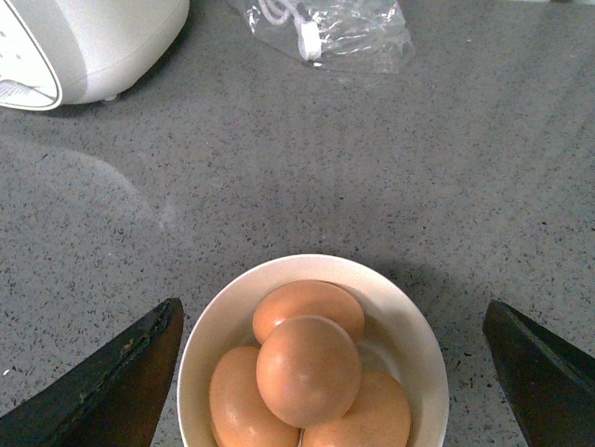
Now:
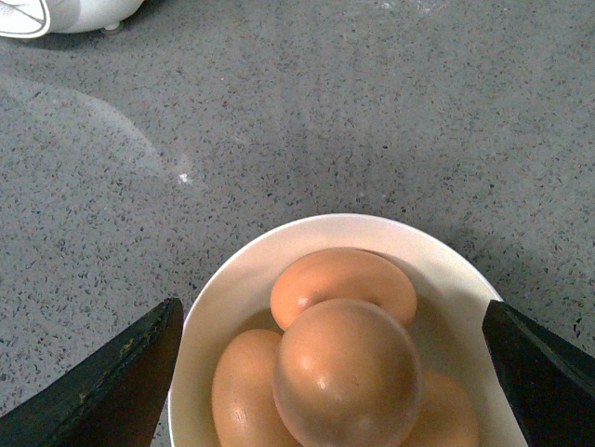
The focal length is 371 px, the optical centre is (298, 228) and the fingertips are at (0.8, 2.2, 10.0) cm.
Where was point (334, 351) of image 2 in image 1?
[298, 349]
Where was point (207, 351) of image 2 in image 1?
[205, 366]
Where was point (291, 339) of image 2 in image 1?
[268, 345]
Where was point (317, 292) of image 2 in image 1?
[287, 314]
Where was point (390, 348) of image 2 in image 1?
[338, 346]
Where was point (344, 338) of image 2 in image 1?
[305, 340]
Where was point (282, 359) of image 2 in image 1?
[261, 360]
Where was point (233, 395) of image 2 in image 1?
[226, 396]
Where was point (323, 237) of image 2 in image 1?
[292, 273]
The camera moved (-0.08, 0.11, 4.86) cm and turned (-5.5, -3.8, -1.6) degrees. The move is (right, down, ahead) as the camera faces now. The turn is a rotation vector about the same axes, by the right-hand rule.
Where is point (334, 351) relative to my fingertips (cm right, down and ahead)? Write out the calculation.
Same point in image 1: (298, 349)
Lens distortion: small
Corrected for the turn = (298, 349) rotated by (5.5, 3.8, 1.6) degrees = (320, 311)
Shift in y = 311 - 351 = -40 px
Pixels from centre = 311 - 228 = 83 px
Depth = (focal length × move down - pixels from centre × move ahead) / shift = (371 × 0.11 - 83 × 4.86) / (-40) = (40.81 - 403.38) / (-40) = -362.57 / (-40) = 9.1 cm
Right of the camera = (x - centre x) × depth / focal length = (334 - 298) × 9.1 / 371 = 0.9 cm
Down from the camera = (y - centre y) × depth / focal length = (351 - 228) × 9.1 / 371 = 3.0 cm
Offset = (right, down, depth) - fingertips = (0.9, 3.0, 9.1) - (0.8, 2.2, 10.0) = (0.1, 0.8, -0.9) cm
Between the fingers? yes
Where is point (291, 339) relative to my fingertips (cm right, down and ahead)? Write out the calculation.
Same point in image 1: (268, 345)
Lens distortion: small
Corrected for the turn = (268, 345) rotated by (5.5, 3.8, 1.6) degrees = (290, 306)
Shift in y = 306 - 339 = -33 px
Pixels from centre = 306 - 228 = 78 px
Depth = (focal length × move down - pixels from centre × move ahead) / shift = (371 × 0.11 - 78 × 4.86) / (-33) = (40.81 - 379.08) / (-33) = -338.27 / (-33) = 10.3 cm
Right of the camera = (x - centre x) × depth / focal length = (291 - 298) × 10.3 / 371 = -0.2 cm
Down from the camera = (y - centre y) × depth / focal length = (339 - 228) × 10.3 / 371 = 3.1 cm
Offset = (right, down, depth) - fingertips = (-0.2, 3.1, 10.3) - (0.8, 2.2, 10.0) = (-1.0, 0.9, 0.3) cm
Between the fingers? yes
